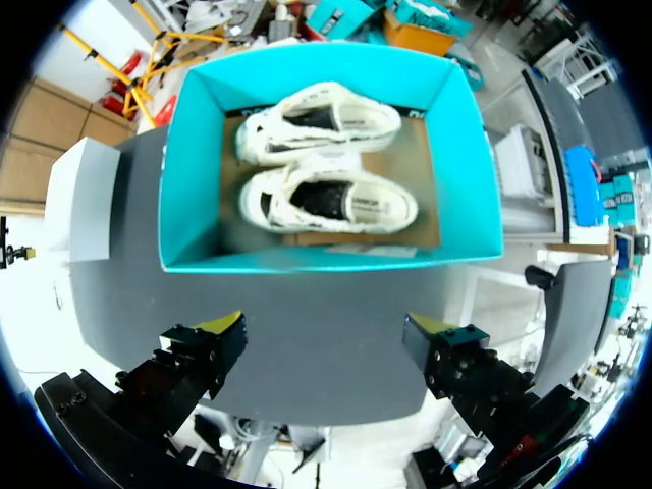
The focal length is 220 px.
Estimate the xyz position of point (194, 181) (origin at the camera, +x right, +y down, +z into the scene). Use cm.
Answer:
(-18.8, -8.5, 25.7)

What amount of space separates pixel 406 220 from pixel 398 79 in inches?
8.65

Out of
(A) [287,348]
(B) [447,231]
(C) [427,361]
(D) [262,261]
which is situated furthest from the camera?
(A) [287,348]

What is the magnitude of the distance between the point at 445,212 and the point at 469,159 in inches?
4.13

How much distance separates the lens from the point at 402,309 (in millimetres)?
352

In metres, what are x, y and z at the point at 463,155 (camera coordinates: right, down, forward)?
(0.198, -0.125, 0.251)

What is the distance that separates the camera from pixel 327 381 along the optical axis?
0.352 metres

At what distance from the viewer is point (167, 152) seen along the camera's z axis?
0.191m

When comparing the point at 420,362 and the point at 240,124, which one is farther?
the point at 240,124

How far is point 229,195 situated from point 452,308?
0.460 m

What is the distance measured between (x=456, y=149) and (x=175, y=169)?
393mm

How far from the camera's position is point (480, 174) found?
0.221 m

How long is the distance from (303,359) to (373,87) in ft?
1.562

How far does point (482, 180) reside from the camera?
8.66 inches

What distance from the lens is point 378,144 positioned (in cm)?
31.5

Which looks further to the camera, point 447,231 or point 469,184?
point 447,231

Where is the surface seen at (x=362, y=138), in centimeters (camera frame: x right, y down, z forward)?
(5.0, -14.8, 28.3)

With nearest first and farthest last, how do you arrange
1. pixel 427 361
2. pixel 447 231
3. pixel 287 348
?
1. pixel 427 361
2. pixel 447 231
3. pixel 287 348

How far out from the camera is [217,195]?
33.1cm

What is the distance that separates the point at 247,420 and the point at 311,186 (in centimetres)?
53.0

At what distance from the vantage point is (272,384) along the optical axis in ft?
1.152

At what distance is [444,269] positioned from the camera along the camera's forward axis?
0.353m

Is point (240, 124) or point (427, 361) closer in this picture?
point (427, 361)
